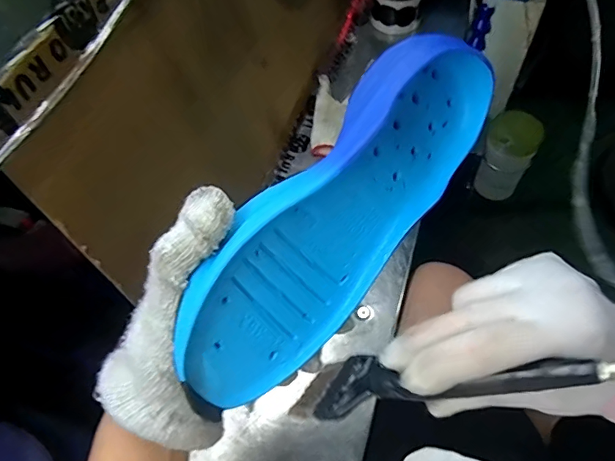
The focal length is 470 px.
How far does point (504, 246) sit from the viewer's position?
47.88 inches

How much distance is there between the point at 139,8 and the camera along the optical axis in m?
0.33

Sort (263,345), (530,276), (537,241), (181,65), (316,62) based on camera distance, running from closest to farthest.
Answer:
(530,276)
(263,345)
(181,65)
(316,62)
(537,241)

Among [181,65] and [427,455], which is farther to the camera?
[181,65]

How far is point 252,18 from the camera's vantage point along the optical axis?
20.07 inches

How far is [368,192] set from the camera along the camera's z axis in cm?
28.7

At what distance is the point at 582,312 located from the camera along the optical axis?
211 mm

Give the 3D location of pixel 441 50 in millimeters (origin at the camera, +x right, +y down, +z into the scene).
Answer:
(76, -102, 270)

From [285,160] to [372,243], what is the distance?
364mm

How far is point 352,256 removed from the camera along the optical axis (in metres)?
0.29

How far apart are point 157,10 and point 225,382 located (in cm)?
26.5

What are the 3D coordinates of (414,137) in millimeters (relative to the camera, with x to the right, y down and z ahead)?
(67, -58, 297)

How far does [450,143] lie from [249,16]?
0.984 feet

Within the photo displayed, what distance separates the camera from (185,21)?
1.243ft

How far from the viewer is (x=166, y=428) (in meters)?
0.25

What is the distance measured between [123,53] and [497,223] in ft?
3.50

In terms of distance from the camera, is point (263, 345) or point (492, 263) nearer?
point (263, 345)

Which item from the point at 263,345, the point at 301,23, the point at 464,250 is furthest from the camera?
the point at 464,250

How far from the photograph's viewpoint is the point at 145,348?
9.49 inches

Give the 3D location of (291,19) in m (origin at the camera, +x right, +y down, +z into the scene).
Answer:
(-0.020, -0.260, 0.587)

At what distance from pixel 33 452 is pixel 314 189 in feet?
1.55

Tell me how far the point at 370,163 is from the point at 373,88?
43 millimetres

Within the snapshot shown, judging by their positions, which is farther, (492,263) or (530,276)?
(492,263)
